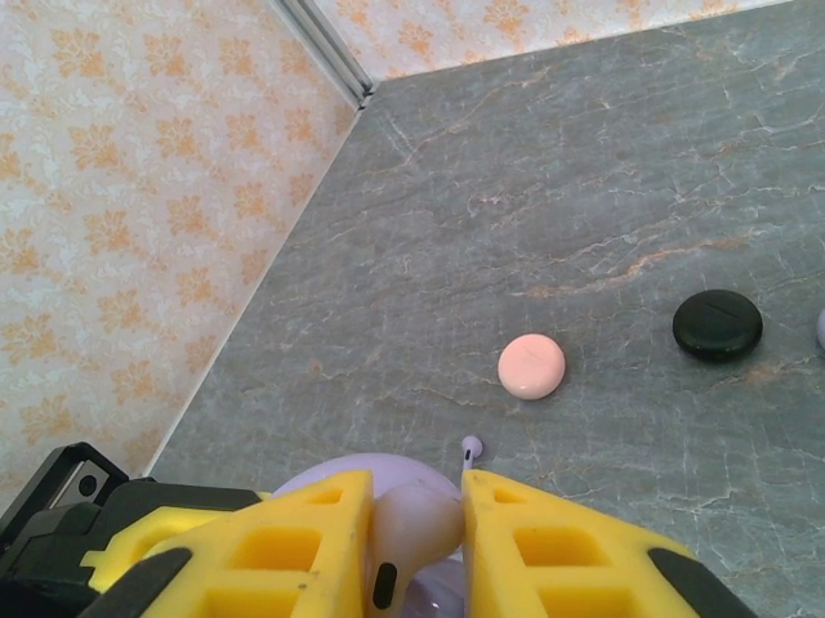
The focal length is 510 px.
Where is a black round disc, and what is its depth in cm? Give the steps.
Position in the image: (717, 325)
Endpoints: (717, 289), (717, 362)
Apparent span = 362 - 289 = 73 px
Physical span ≈ 4.7 cm
Depth = focal length · physical span / apparent span = 510 · 4.7 / 73 = 32.8 cm
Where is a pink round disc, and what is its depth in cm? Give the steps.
Position in the image: (531, 366)
Endpoints: (498, 366), (565, 366)
Apparent span = 565 - 498 = 67 px
Physical span ≈ 4.9 cm
Depth = focal length · physical span / apparent span = 510 · 4.9 / 67 = 37.3 cm
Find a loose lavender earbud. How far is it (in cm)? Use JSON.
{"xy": [472, 447], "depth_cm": 36.5}
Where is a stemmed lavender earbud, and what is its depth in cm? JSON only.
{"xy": [413, 522], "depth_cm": 8.3}
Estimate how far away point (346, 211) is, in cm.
62.6
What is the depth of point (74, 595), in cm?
11.4
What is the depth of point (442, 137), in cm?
59.7
